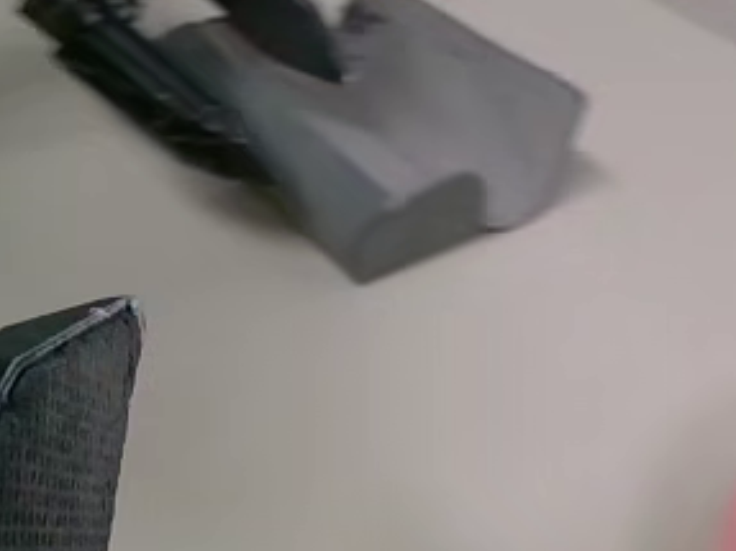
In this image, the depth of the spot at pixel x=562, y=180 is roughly 40 centimetres.
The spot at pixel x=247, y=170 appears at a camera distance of 34 centimetres.
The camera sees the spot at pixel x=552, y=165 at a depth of 38 centimetres.
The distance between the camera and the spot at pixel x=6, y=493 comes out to 7 centimetres.
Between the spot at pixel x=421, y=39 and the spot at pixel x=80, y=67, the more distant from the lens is the spot at pixel x=421, y=39.
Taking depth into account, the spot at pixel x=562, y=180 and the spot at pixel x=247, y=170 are 13 centimetres apart.
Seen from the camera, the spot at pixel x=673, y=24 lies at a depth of 55 centimetres.
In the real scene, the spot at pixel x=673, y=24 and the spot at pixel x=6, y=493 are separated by 54 centimetres, point to point.
